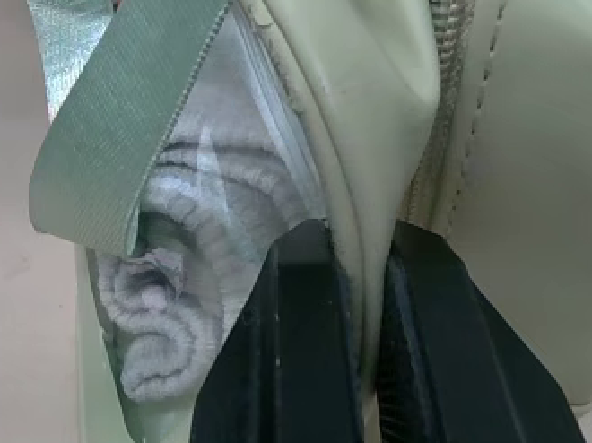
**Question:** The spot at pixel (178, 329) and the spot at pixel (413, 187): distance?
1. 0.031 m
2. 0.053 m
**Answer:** 2

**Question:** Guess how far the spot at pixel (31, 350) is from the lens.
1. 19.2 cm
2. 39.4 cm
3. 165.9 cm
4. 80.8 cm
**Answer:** 1

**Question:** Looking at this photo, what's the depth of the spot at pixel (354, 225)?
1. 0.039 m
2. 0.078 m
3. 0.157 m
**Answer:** 2

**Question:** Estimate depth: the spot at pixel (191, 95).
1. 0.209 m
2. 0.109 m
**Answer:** 2

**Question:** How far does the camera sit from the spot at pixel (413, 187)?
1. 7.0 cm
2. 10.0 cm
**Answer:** 2

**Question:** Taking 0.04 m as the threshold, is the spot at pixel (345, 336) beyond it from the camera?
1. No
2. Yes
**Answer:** 2

